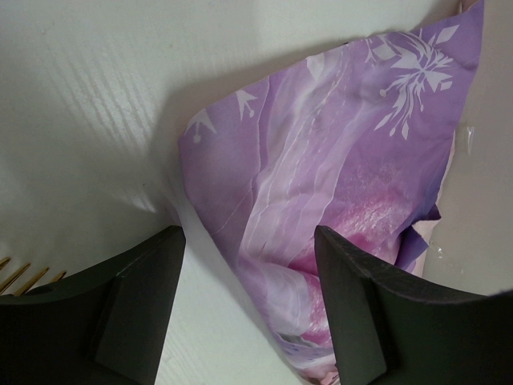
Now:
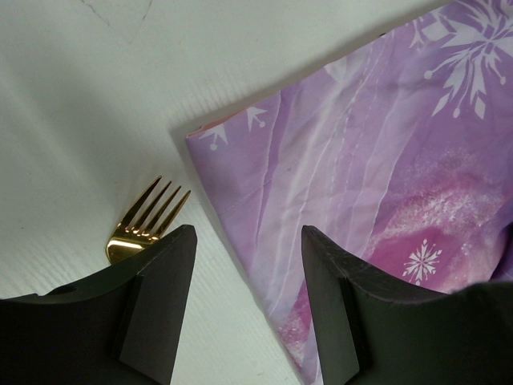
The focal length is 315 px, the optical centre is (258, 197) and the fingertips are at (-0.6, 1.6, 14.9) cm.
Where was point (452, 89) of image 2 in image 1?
[396, 109]
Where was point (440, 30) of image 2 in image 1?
[388, 51]
